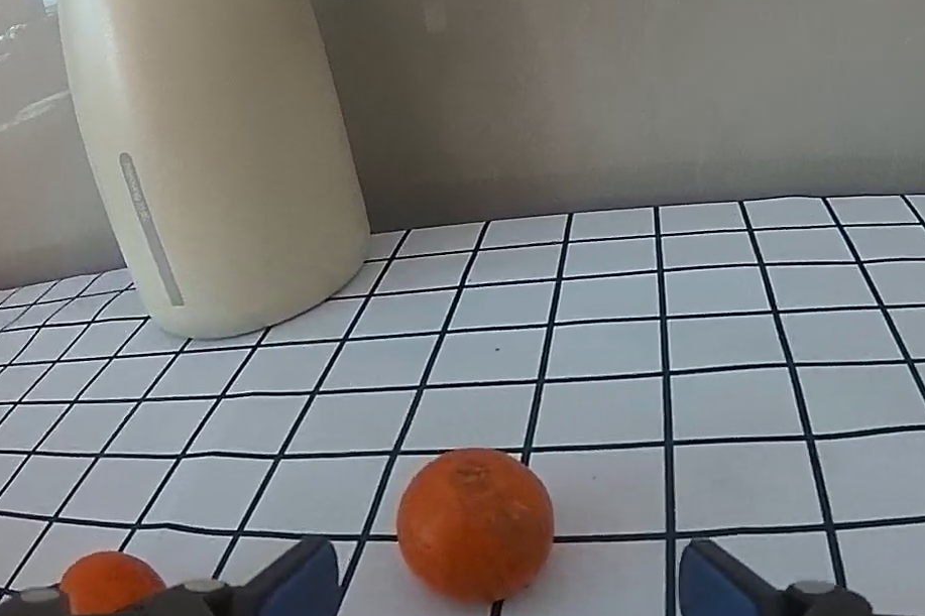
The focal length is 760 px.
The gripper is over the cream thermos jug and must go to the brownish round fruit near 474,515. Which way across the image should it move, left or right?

right

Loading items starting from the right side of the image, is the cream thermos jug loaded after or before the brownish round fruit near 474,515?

after

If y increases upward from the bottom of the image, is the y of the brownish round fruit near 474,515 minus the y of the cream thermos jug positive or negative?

negative

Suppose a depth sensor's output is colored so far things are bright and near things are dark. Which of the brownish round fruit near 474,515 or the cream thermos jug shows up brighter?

the cream thermos jug

